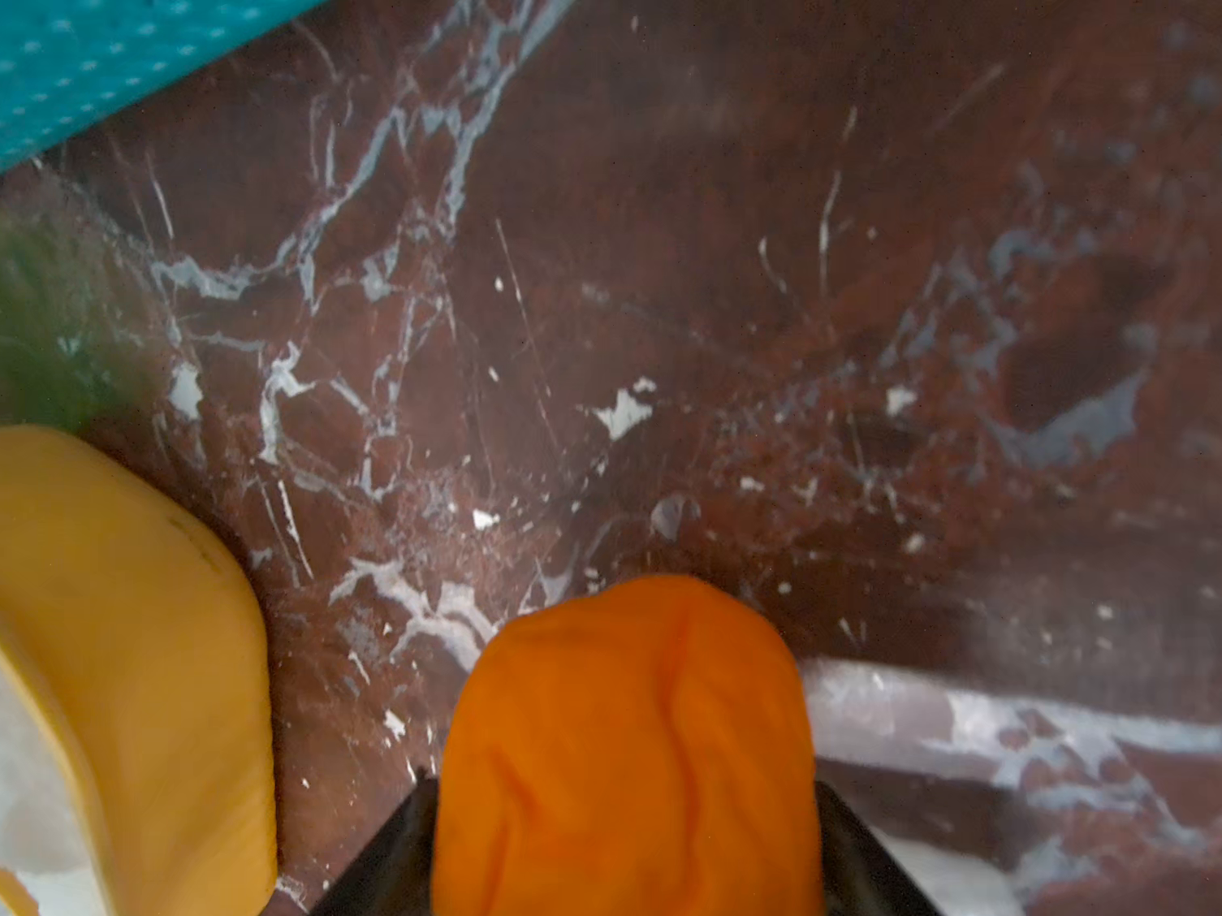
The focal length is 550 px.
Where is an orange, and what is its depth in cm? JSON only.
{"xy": [628, 823], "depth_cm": 6.9}
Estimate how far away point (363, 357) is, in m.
0.142
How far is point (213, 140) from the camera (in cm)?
13.9
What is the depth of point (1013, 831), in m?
0.110
